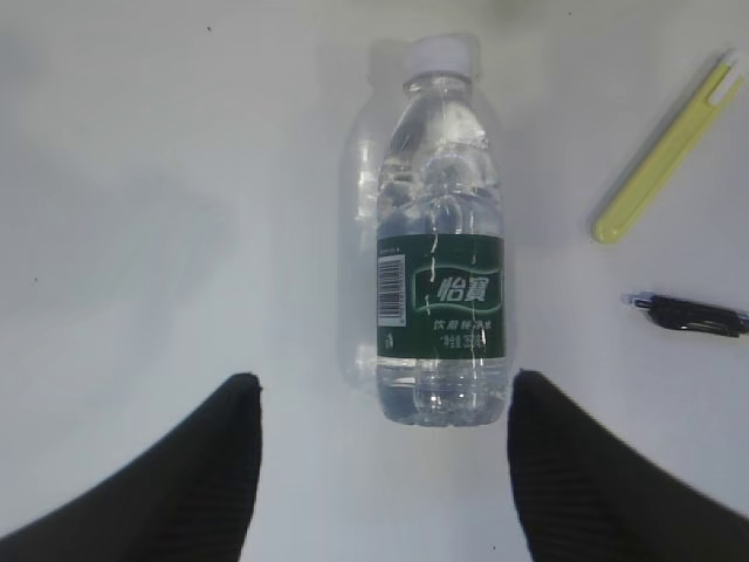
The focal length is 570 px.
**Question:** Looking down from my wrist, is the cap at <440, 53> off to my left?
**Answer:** no

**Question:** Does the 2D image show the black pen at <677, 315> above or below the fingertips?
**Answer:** above

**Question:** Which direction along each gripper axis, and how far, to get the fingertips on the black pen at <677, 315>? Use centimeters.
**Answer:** 15 cm right, 6 cm down, 17 cm forward

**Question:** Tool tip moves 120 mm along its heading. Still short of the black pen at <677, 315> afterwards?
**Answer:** yes

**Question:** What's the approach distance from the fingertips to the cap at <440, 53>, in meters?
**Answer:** approximately 0.19 m

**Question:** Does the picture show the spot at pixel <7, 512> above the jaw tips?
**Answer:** no

